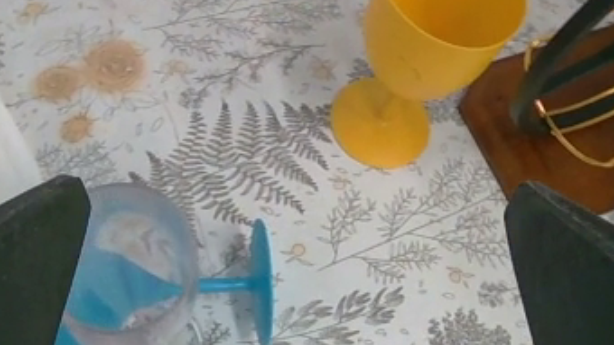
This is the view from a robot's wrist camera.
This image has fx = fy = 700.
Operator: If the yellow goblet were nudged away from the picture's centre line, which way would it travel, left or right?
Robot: right
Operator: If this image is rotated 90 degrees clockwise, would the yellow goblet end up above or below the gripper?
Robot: below
